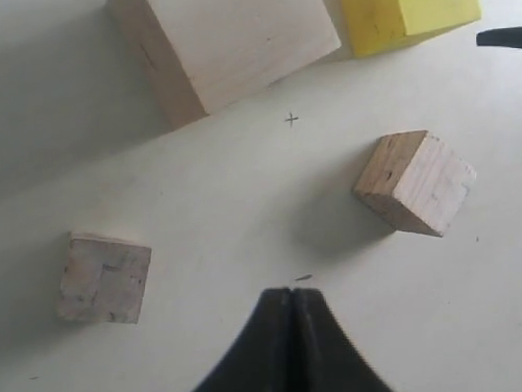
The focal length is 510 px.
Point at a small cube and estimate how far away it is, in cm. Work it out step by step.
Location: (414, 181)
Endpoints: (372, 157), (459, 209)
Size in pixels = √((459 - 372)² + (209 - 157)²) = 101 px
Actual size ≈ 6.6 cm
Distance from the camera = focal length · actual size / size in pixels = 510 · 6.6 / 101 = 33.3 cm
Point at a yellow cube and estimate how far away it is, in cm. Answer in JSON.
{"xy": [398, 5], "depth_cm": 29.4}
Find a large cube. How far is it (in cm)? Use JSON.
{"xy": [215, 31], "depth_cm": 23.1}
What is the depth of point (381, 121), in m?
0.362
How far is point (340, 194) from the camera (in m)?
0.350
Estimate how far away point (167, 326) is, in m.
0.305
